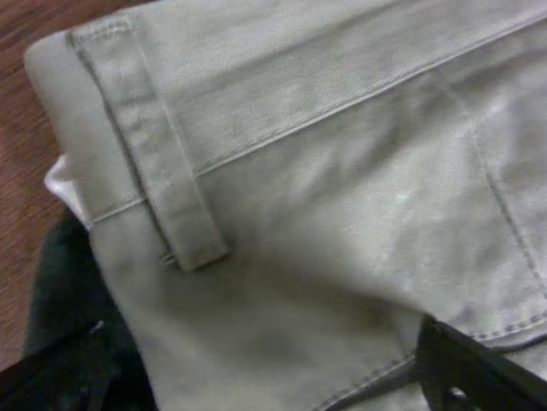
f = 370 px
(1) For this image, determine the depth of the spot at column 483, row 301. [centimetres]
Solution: It's 11.2 cm away.
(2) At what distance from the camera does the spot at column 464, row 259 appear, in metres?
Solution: Roughly 0.108 m from the viewpoint.
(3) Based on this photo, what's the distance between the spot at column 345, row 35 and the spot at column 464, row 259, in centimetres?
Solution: About 7.4 cm apart.
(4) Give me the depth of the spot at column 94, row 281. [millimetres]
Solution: Somewhere near 100 mm.
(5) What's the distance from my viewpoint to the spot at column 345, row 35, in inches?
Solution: Estimated at 4.3 in.
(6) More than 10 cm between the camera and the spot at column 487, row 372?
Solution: No.
